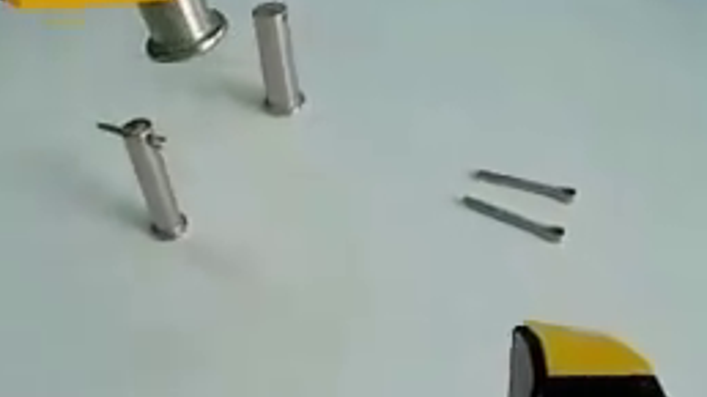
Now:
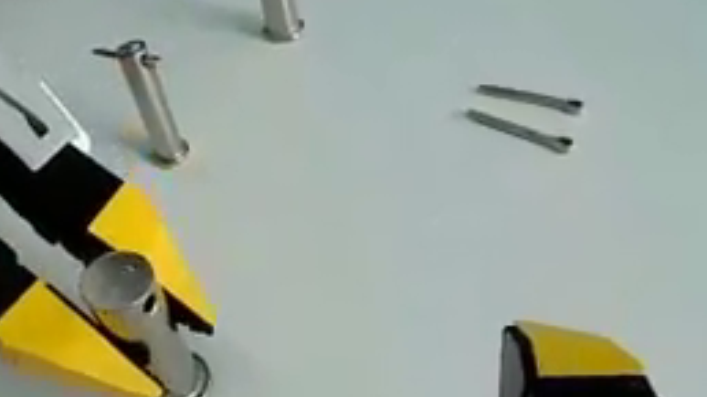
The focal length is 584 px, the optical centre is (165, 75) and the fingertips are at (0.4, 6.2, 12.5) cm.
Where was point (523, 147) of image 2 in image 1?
[517, 235]
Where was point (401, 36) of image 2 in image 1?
[401, 115]
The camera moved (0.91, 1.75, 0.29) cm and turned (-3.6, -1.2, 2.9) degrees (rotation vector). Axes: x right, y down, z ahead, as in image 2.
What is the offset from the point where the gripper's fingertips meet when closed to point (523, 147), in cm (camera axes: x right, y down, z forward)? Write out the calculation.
Match in image 1: (517, 235)
Lens distortion: too large to triangulate
Depth ≈ 21.4 cm
Right of the camera ≈ 15.3 cm
Down from the camera ≈ 3.1 cm
Offset = (right, down, depth) - fingertips = (15.3, 3.1, 21.4) - (0.4, 6.2, 12.5) = (14.9, -3.1, 8.9) cm
Between the fingers? no
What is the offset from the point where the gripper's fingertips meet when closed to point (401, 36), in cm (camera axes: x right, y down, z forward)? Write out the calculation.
Match in image 1: (401, 115)
Lens distortion: too large to triangulate
Depth ≈ 30.6 cm
Right of the camera ≈ 13.1 cm
Down from the camera ≈ -2.2 cm
Offset = (right, down, depth) - fingertips = (13.1, -2.2, 30.6) - (0.4, 6.2, 12.5) = (12.7, -8.4, 18.1) cm
Between the fingers? no
